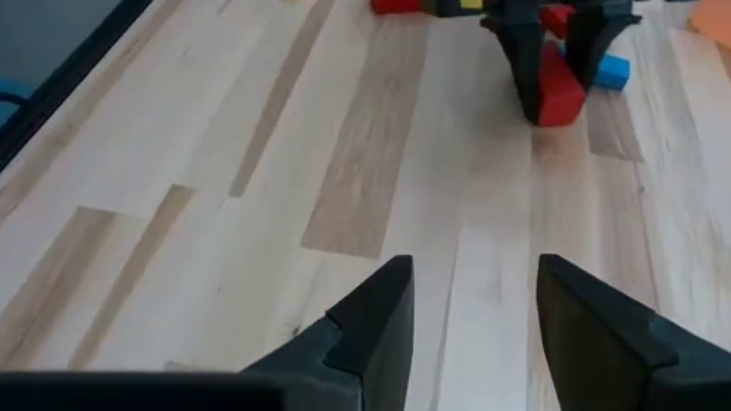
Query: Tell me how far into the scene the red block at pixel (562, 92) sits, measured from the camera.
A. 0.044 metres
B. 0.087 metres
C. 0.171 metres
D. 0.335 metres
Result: D
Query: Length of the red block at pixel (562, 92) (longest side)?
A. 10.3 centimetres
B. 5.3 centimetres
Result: B
